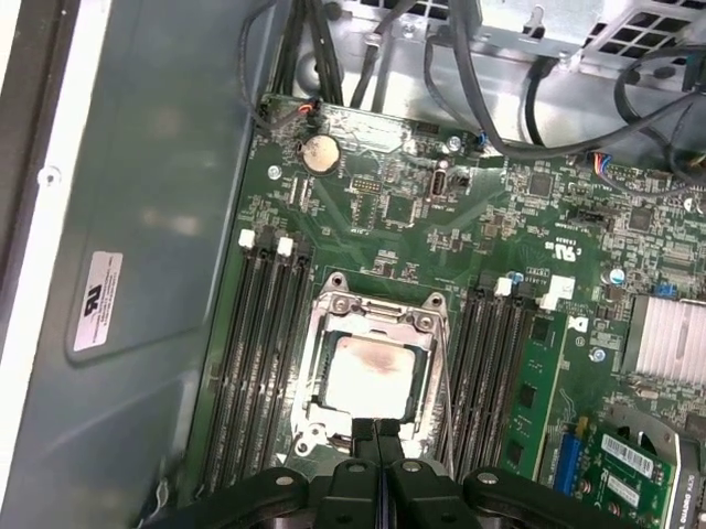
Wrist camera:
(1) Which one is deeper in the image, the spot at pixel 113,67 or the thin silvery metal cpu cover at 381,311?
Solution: the thin silvery metal cpu cover at 381,311
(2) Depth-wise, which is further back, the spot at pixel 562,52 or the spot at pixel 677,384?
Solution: the spot at pixel 677,384
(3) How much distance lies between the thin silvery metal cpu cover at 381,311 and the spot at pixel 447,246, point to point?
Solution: roughly 51 mm
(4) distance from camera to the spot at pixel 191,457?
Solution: roughly 239 mm
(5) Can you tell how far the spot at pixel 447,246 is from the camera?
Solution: roughly 241 mm
